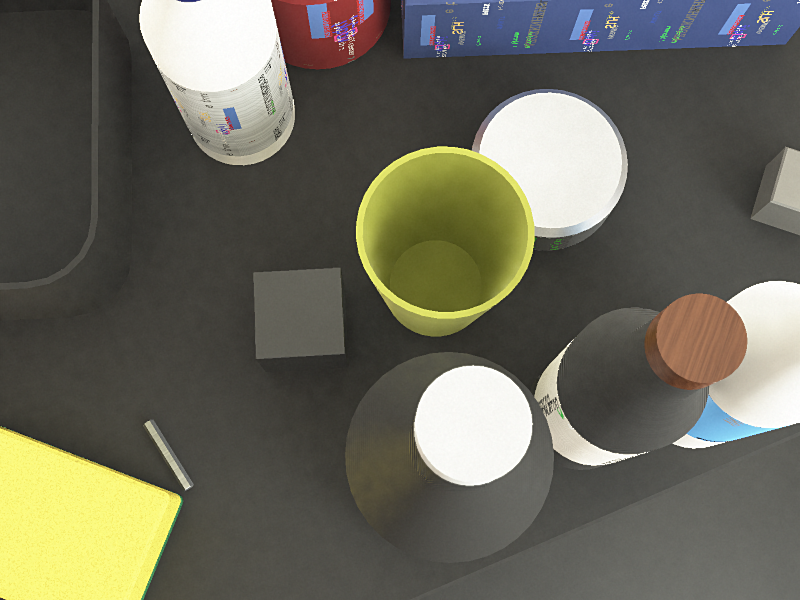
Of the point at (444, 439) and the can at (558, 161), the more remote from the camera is the can at (558, 161).
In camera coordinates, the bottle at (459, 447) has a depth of 26.9 cm.
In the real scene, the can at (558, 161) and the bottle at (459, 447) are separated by 32.6 cm, point to point.
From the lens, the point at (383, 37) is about 61.9 cm away.
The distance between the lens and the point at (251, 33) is 48.0 cm.
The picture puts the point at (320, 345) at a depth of 53.4 cm.
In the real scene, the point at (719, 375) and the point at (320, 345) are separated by 23.8 cm, point to point.
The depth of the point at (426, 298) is 58.2 cm.
